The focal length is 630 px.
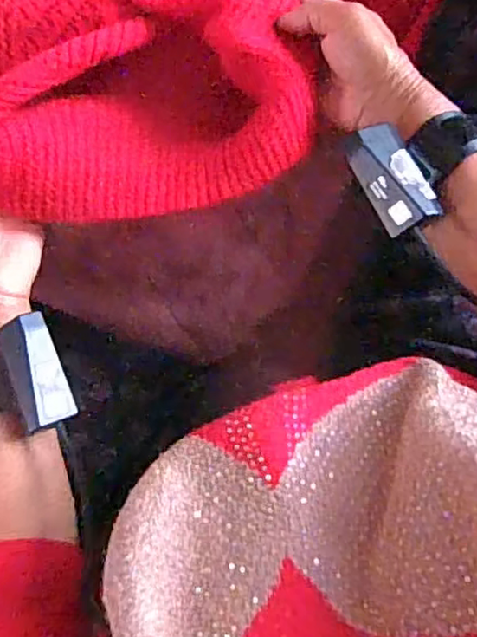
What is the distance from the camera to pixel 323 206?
1.751 ft

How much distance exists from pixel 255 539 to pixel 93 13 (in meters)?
0.386

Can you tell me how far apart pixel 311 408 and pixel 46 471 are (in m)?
0.173

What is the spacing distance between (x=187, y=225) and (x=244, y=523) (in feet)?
0.979

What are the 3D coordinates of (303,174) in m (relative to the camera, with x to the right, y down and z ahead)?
(0.055, -0.127, 0.530)

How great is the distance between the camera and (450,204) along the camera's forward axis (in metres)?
0.386

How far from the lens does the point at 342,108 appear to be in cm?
43.5

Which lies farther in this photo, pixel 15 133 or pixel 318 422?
pixel 15 133

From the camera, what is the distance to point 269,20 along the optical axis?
1.403 ft

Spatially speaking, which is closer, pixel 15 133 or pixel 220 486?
pixel 220 486

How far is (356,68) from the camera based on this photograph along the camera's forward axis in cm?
41.4

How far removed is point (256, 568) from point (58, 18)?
409mm

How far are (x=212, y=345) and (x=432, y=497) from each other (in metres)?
0.305

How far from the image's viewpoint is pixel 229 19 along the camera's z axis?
1.396ft

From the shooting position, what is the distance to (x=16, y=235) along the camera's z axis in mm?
449

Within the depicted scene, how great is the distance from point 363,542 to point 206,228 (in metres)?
0.312

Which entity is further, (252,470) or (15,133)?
(15,133)

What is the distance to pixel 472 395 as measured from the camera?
33.2 centimetres

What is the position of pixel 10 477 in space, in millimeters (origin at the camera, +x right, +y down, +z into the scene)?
(-137, 91, 387)

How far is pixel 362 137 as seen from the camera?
1.249ft

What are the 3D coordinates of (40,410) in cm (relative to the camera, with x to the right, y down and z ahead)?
(-12.1, 5.2, 38.8)
